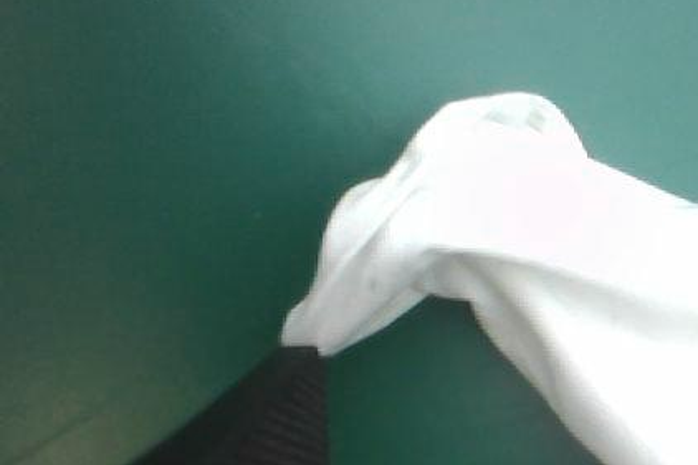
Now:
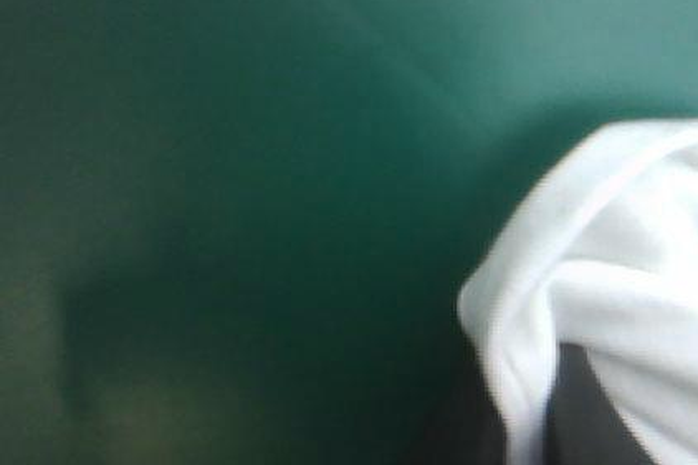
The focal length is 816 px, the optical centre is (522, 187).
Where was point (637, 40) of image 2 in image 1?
[443, 51]
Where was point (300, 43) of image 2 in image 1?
[255, 59]
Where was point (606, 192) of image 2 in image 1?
[427, 131]
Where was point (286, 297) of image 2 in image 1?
[250, 201]
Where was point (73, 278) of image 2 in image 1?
[130, 193]
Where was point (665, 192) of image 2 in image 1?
[463, 132]
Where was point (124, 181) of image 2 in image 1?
[159, 136]
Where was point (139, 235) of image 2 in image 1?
[167, 167]
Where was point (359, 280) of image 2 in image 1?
[292, 191]
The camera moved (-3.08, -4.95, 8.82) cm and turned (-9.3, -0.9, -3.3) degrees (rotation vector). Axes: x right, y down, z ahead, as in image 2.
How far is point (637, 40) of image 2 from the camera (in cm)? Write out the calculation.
Match in image 1: (443, 51)
Lens distortion: small
With the camera's turn undone = (443, 51) rotated by (9.3, 0.9, 3.3) degrees = (465, -94)
Disparity in x = 465 − 637 = -172 px
Pixels from centre = 465 − 522 = -57 px
Depth = (focal length × move right − pixels from centre × move ahead) / disparity = (816 × (-3.08) − (-57) × 8.82) / (-172) = (-2513.28 − (-502.74)) / (-172) = -2010.54 / (-172) = 11.7 cm
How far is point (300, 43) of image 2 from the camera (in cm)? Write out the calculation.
Match in image 1: (255, 59)
Lens distortion: small
With the camera's turn undone = (255, 59) rotated by (9.3, 0.9, 3.3) degrees = (270, -96)
Disparity in y = -96 − 43 = -139 px
Pixels from centre = -96 − 187 = -283 px
Depth = (focal length × move down − pixels from centre × move ahead) / disparity = (816 × (-4.95) − (-283) × 8.82) / (-139) = (-4039.2 − (-2496.06)) / (-139) = -1543.14 / (-139) = 11.1 cm
